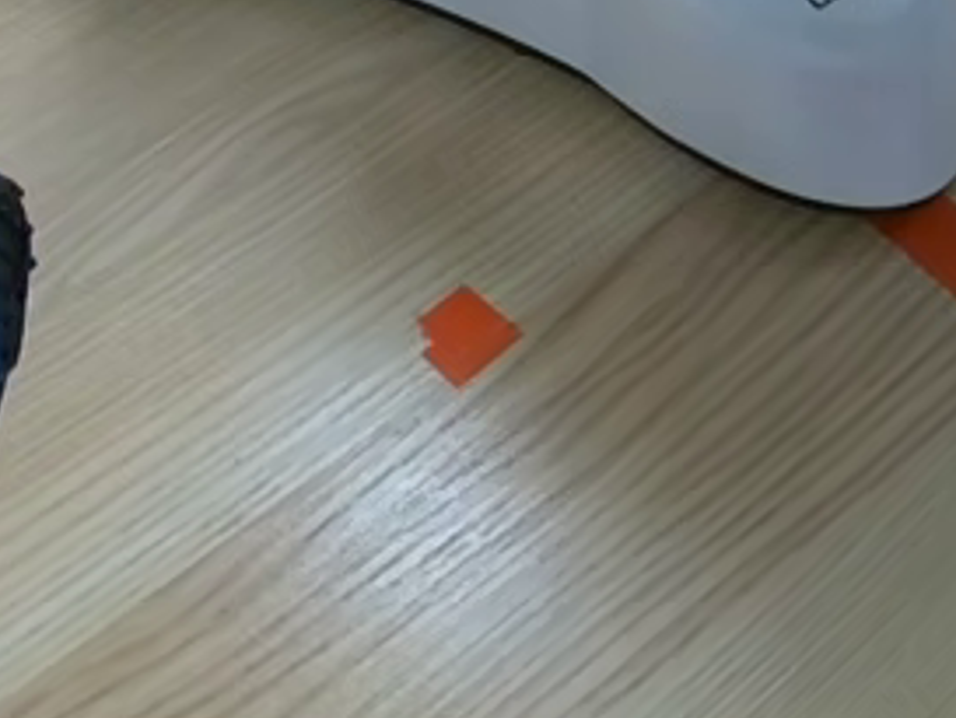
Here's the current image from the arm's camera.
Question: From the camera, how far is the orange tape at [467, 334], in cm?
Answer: 31.4 centimetres

